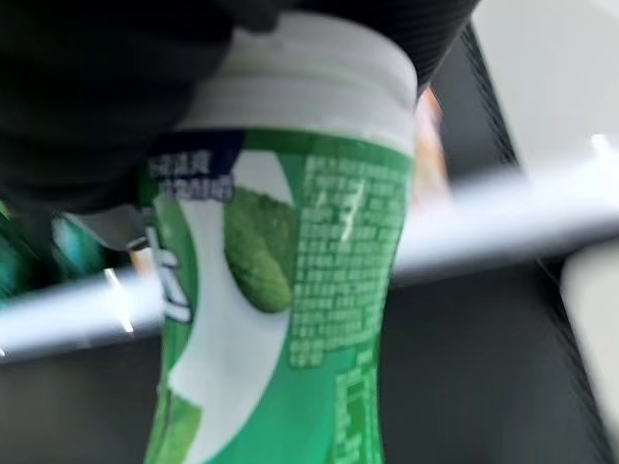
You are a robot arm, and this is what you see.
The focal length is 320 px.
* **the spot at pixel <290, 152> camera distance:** 54 millimetres
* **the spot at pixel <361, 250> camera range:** 62 millimetres
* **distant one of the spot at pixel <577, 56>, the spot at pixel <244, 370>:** the spot at pixel <577, 56>
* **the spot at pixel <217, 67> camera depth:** 53 millimetres
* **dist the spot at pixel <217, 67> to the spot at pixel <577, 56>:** 411 millimetres
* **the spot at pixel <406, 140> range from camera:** 68 millimetres
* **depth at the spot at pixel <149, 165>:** 60 millimetres
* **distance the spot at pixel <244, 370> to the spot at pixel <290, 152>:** 39 millimetres
